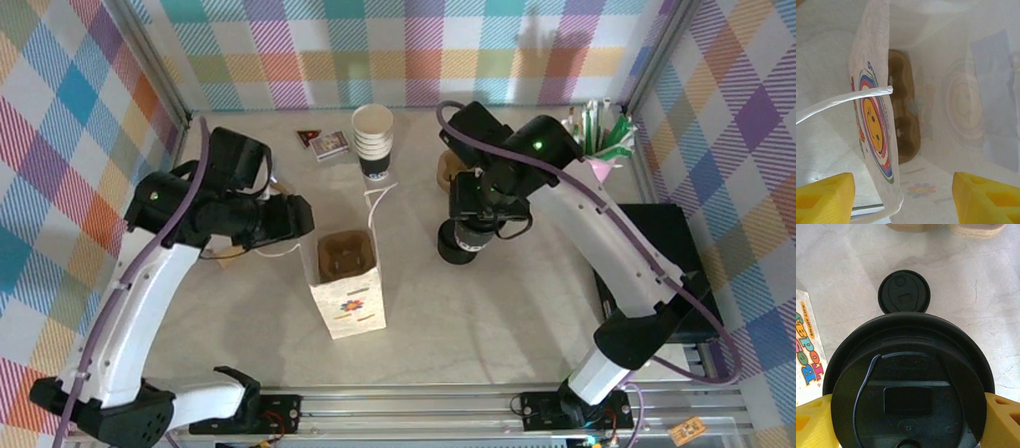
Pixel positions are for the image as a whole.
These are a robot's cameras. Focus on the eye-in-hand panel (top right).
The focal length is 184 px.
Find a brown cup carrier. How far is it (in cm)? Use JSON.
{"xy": [904, 126], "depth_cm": 36.9}
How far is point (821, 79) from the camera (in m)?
0.340
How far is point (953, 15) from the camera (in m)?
0.199
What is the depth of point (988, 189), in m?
0.070
